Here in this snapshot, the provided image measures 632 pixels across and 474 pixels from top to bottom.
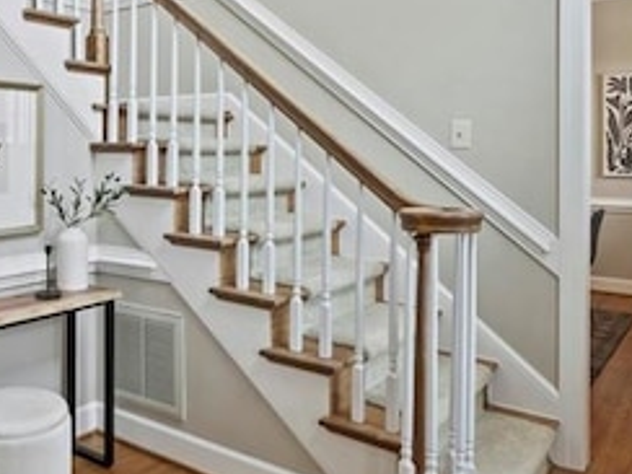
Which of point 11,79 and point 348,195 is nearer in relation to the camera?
point 11,79

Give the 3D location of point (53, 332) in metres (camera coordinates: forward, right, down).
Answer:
(2.85, -1.14, 0.42)

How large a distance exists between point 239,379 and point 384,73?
5.44 ft

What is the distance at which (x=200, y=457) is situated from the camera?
290 centimetres

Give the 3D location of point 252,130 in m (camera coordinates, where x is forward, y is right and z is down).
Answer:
(3.79, -0.37, -0.59)

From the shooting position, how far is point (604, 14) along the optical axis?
688 cm

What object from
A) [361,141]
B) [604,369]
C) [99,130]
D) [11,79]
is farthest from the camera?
[604,369]

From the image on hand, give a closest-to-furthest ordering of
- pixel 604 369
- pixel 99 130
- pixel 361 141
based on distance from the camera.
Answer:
pixel 99 130
pixel 361 141
pixel 604 369

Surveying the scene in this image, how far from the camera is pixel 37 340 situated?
2.77 m

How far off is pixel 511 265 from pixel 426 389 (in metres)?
1.26

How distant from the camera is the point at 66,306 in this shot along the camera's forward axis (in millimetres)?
2491

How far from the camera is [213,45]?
2.64 m

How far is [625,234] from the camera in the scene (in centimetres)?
703

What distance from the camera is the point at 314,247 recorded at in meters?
3.42

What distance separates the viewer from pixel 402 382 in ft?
7.94

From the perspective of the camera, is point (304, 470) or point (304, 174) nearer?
point (304, 470)

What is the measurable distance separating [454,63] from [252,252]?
134 centimetres

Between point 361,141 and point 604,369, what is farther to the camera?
point 604,369

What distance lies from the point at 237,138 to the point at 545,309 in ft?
5.19

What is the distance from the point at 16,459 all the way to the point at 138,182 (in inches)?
49.6

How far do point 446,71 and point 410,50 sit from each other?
7.8 inches

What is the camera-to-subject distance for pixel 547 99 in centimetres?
322

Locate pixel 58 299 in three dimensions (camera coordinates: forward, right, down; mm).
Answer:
(2529, -993, 248)
